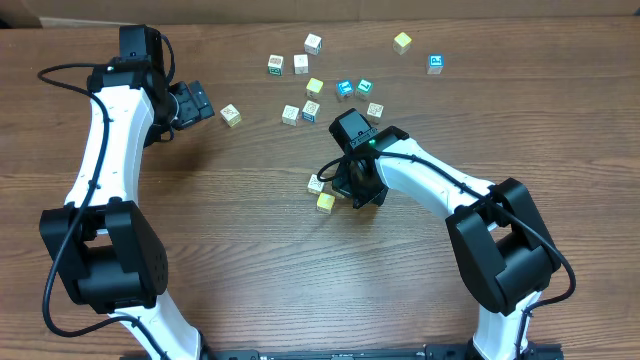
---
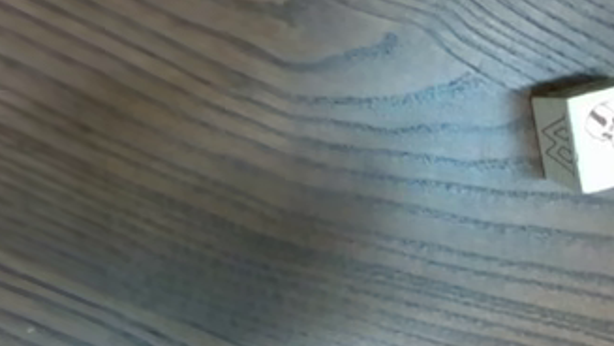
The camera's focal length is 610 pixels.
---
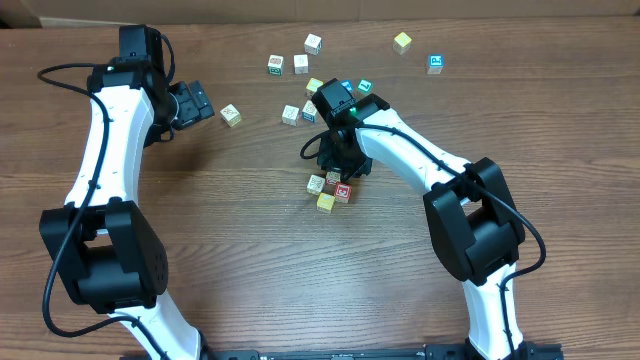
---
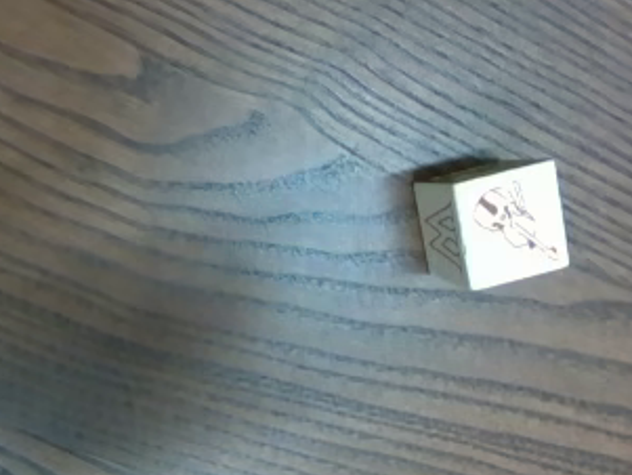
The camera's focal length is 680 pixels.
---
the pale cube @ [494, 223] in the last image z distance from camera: 20 cm
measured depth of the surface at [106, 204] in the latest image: 20 cm
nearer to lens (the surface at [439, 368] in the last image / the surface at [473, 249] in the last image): The surface at [473, 249] in the last image
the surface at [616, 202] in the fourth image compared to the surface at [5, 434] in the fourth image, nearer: The surface at [5, 434] in the fourth image
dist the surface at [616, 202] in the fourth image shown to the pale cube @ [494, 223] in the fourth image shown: 7 cm
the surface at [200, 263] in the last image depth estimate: 21 cm
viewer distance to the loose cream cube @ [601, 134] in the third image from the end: 18 cm
